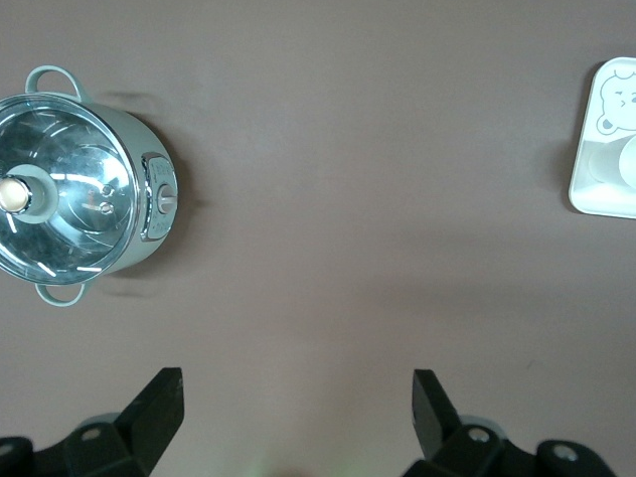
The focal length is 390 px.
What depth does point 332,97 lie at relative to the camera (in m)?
0.584

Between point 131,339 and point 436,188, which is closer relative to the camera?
point 436,188

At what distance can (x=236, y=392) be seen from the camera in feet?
2.183

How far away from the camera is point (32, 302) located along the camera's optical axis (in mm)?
664

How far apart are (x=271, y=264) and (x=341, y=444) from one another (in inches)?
13.31

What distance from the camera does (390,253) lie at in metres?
0.613

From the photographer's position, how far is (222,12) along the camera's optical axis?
0.575 metres

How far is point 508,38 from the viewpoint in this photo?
1.825 feet

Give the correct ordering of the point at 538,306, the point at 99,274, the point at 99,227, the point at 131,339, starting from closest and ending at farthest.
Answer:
the point at 99,274 → the point at 99,227 → the point at 538,306 → the point at 131,339

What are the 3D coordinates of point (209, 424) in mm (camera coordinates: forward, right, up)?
(678, -189, -325)

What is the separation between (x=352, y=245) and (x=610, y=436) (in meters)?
0.536

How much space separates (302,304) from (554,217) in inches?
16.33

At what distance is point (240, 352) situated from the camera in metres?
0.654

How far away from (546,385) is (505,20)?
570mm

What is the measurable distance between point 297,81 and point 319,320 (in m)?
0.374

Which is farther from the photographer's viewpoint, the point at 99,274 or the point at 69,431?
the point at 69,431

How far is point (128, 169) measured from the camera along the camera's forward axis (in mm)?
484

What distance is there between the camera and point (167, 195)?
0.542 metres

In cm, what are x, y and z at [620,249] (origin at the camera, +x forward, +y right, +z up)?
(59.0, 46.6, -1.6)

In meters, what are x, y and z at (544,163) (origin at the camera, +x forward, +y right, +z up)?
(0.579, 0.341, 0.112)

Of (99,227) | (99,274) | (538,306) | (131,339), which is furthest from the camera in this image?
(131,339)

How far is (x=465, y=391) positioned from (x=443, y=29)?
0.566m

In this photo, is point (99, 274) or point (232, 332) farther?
point (232, 332)
